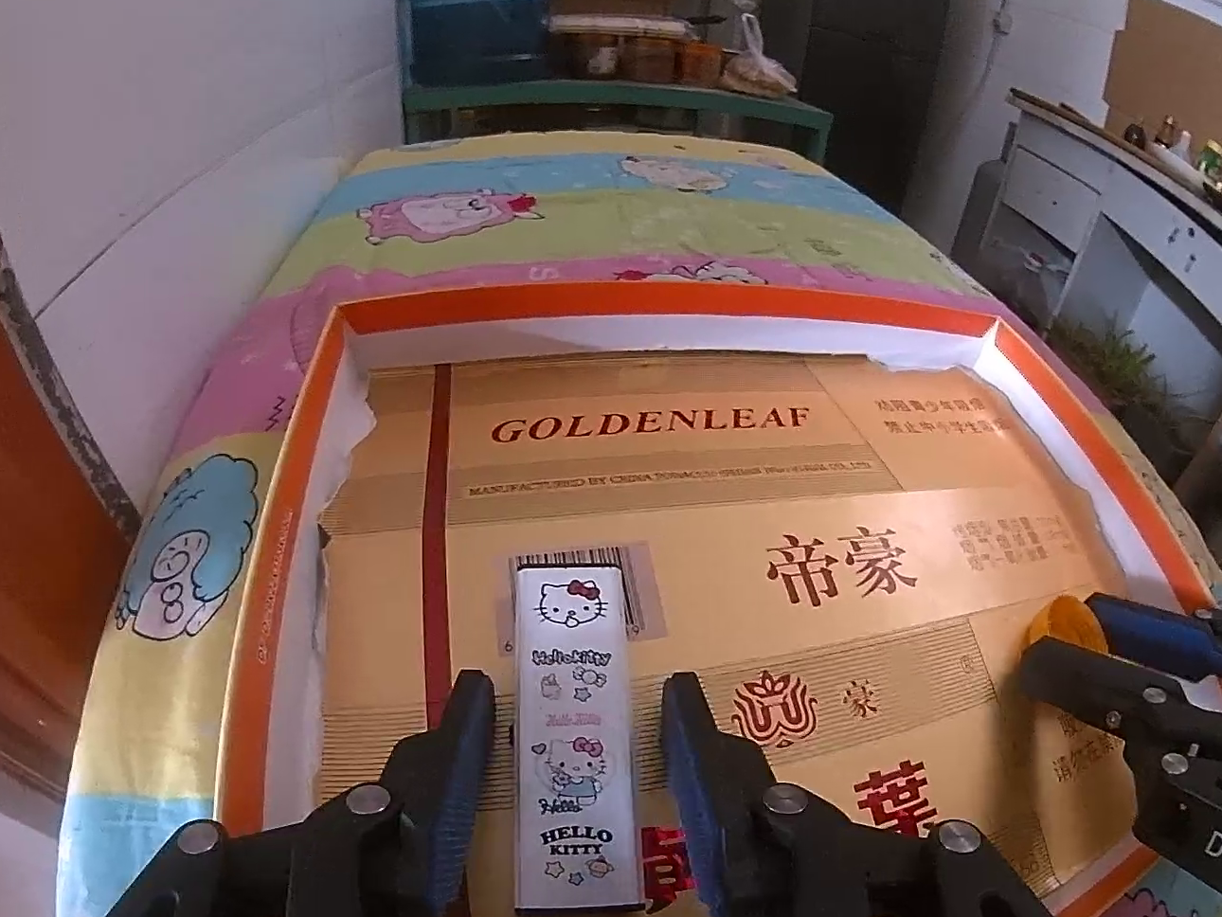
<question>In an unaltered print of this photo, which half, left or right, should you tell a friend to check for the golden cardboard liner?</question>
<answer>right</answer>
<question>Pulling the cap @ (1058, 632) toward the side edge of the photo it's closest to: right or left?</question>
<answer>right</answer>
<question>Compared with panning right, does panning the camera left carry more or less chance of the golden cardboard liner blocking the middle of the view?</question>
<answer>less</answer>
